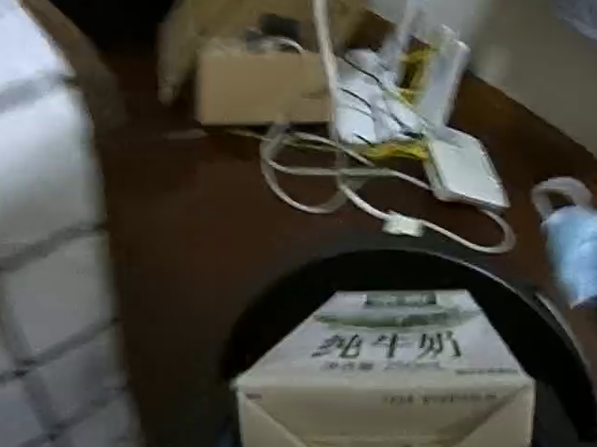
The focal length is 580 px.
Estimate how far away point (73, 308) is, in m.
0.139
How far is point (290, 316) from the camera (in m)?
0.371
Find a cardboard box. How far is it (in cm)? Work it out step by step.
Location: (389, 419)
Edges: (239, 427), (532, 422)
Size in the image = √((532 − 239)² + (427 − 422)²) = 293 px
True size ≈ 5.0 cm
Depth = focal length × true size / size in the image = 580 × 5.0 / 293 = 9.9 cm
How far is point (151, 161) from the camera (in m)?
0.719
